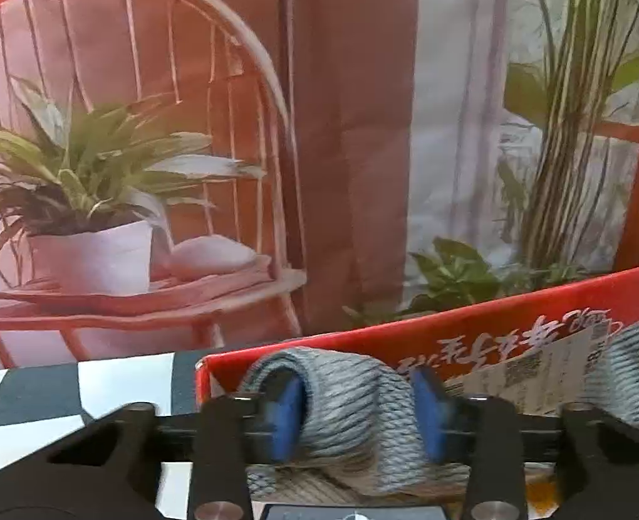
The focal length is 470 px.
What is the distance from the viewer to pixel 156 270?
467 mm

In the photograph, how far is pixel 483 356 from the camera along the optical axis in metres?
0.218

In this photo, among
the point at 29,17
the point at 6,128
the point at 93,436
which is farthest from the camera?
the point at 6,128

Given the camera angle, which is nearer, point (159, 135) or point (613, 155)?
point (159, 135)

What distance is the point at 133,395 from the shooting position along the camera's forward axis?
0.343 metres

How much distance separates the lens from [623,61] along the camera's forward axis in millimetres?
380

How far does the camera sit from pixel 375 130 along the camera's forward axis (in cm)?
41.7

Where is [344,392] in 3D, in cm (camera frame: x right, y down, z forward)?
(0.7, 3.8, 12.8)

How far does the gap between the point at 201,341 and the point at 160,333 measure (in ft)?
0.164

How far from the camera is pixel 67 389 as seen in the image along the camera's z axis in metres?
0.349

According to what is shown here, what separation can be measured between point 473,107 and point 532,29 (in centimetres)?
10.0

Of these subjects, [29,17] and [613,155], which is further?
[613,155]

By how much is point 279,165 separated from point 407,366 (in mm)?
268

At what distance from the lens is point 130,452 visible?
0.073 meters

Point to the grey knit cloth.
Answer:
(359, 406)

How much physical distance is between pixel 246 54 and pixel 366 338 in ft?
0.906

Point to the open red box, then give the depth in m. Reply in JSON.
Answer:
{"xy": [491, 324], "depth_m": 0.209}

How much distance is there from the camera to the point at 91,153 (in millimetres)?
389

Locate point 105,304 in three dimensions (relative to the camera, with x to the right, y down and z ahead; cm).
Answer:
(-24.4, 5.0, 48.2)
